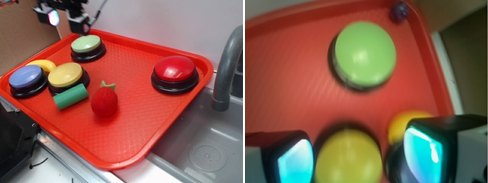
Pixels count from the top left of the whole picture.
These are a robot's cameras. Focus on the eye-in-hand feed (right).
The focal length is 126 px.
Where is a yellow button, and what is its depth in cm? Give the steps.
Pixel: (347, 158)
Edge pixels: (318, 156), (380, 155)
Size in the image = √((380 − 318)² + (156 − 155)²) = 62 px
Physical size ≈ 6.5 cm
Distance from the camera = focal length × physical size / size in the image = 126 × 6.5 / 62 = 13.2 cm
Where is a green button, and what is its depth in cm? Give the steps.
Pixel: (364, 53)
Edge pixels: (333, 55), (396, 55)
Size in the image = 396 − 333 = 63 px
Physical size ≈ 7.4 cm
Distance from the camera = focal length × physical size / size in the image = 126 × 7.4 / 63 = 14.8 cm
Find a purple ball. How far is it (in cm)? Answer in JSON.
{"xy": [400, 10], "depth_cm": 16.3}
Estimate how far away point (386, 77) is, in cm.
14.7
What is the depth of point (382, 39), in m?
0.144
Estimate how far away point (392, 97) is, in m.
0.178
